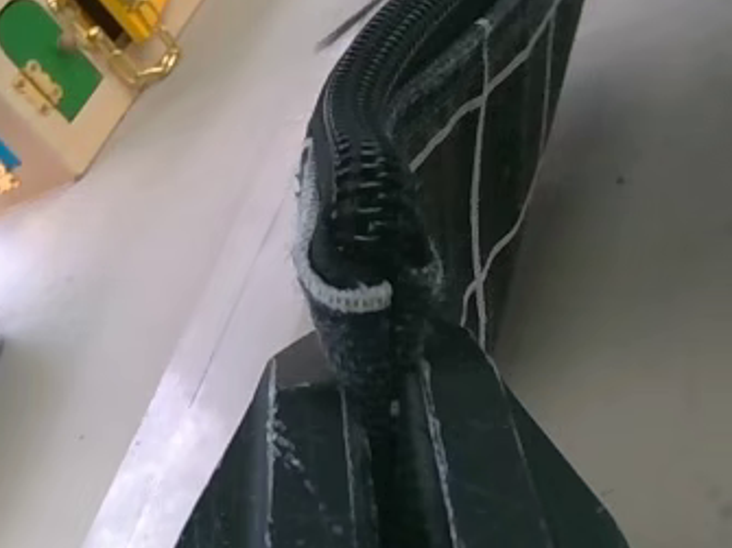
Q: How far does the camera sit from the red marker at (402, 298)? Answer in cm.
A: Not in frame
